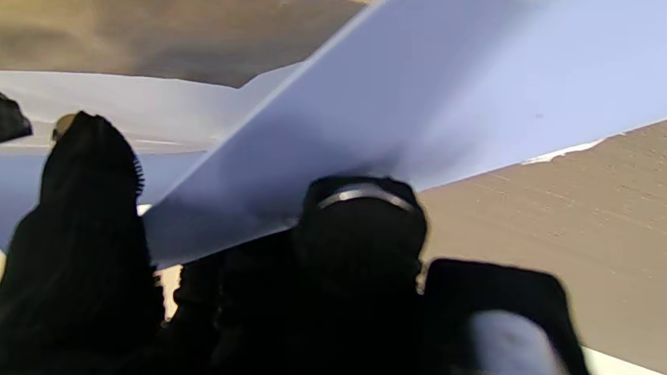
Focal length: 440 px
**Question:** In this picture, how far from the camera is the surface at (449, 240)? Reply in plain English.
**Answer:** Roughly 17 inches from the viewpoint.

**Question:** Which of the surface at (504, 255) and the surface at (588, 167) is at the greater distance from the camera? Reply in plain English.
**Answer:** The more distant is the surface at (504, 255).

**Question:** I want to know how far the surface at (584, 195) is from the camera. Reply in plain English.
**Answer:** The surface at (584, 195) sits about 14 inches away.

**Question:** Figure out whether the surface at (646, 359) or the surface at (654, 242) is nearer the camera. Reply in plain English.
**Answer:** Going with the surface at (654, 242).

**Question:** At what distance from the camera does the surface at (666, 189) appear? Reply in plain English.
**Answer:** Roughly 13 inches.

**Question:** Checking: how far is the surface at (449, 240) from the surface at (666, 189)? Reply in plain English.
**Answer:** That's roughly 6 inches.

